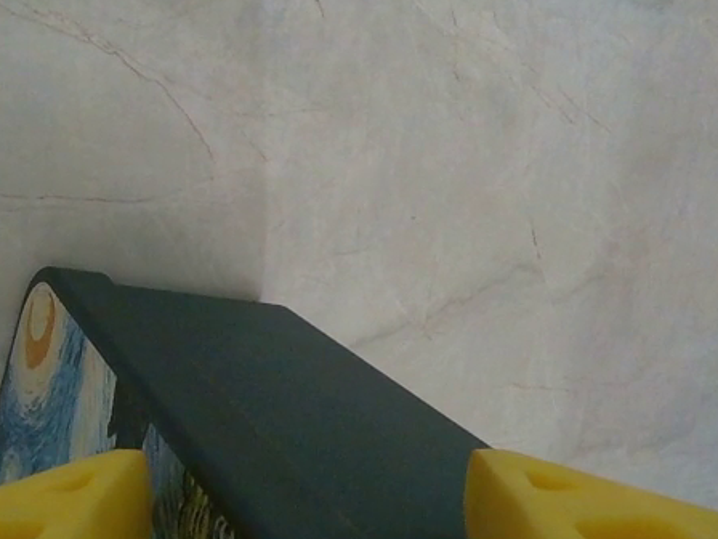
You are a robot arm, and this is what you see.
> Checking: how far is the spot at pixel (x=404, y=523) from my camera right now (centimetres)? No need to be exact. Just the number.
10
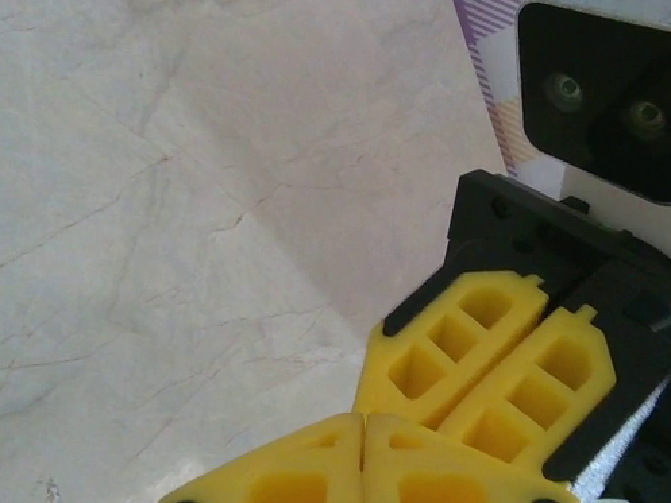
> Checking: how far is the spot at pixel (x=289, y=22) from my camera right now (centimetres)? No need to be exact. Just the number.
38
